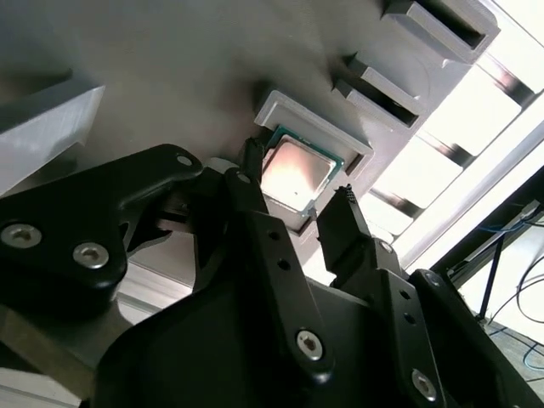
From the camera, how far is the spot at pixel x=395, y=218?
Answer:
About 8.0 inches.
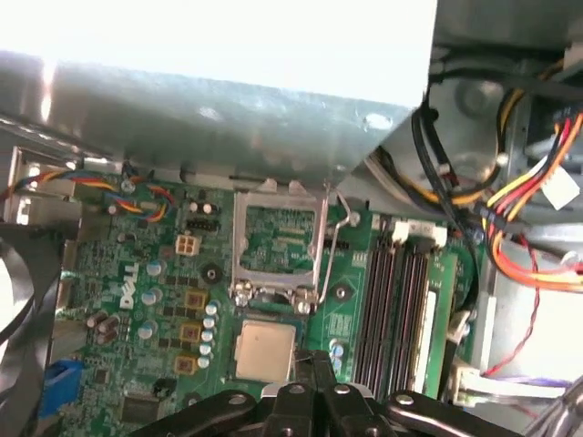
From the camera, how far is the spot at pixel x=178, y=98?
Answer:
About 3.4 inches.
